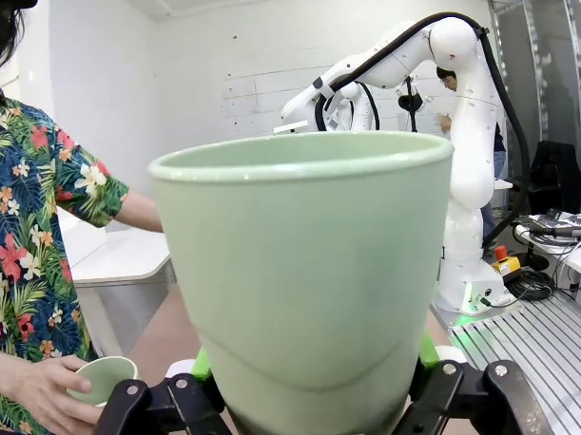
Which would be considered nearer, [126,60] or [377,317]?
[377,317]

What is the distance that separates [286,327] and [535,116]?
3835mm

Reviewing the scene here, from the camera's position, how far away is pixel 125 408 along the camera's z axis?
8.6cm

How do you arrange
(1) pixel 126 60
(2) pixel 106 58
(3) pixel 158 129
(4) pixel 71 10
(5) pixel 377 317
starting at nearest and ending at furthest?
(5) pixel 377 317 → (4) pixel 71 10 → (2) pixel 106 58 → (1) pixel 126 60 → (3) pixel 158 129

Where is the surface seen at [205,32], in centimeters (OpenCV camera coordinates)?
(-89.2, -195.6, 320.9)

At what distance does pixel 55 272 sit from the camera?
0.51m

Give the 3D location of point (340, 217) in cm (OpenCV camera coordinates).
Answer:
(0.9, 0.0, 6.3)

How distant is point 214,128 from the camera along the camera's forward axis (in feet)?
11.46

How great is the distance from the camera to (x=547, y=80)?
2.49m

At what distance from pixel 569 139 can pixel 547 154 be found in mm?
504

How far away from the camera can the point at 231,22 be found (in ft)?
10.45

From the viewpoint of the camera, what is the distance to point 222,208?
0.213 ft

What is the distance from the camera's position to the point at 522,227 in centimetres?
102.8

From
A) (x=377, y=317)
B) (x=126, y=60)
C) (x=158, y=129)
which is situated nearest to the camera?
(x=377, y=317)

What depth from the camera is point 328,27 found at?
10.468 feet

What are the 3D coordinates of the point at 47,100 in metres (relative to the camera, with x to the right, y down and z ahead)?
(-1.378, -0.670, 1.527)

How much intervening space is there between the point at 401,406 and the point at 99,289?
2130mm

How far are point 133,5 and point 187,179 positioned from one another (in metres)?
3.50

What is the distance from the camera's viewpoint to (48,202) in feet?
1.66

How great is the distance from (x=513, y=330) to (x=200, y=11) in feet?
12.44

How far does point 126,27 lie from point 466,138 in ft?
9.72

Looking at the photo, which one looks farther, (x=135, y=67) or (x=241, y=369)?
(x=135, y=67)

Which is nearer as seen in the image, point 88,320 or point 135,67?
point 88,320
